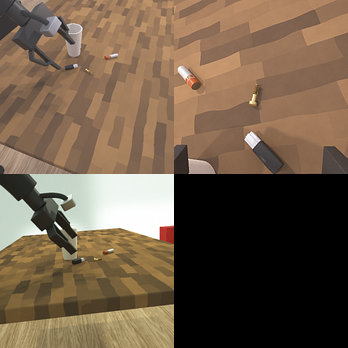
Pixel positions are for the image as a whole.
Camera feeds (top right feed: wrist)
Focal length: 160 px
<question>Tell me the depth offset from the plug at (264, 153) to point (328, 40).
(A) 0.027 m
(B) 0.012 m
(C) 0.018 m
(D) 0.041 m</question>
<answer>D</answer>
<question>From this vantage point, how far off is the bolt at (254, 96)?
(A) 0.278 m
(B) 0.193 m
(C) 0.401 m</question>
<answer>B</answer>
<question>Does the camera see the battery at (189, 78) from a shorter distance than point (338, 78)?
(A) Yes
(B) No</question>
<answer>B</answer>
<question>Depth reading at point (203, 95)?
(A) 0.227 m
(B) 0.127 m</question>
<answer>A</answer>
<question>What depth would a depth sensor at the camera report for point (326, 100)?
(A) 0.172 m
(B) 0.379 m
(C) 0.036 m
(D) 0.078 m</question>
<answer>A</answer>
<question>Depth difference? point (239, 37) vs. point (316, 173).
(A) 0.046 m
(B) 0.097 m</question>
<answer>B</answer>
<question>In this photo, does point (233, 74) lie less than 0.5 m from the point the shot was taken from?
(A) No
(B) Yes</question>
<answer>B</answer>
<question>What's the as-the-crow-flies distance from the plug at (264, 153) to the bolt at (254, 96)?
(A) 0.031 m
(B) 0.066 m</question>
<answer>B</answer>
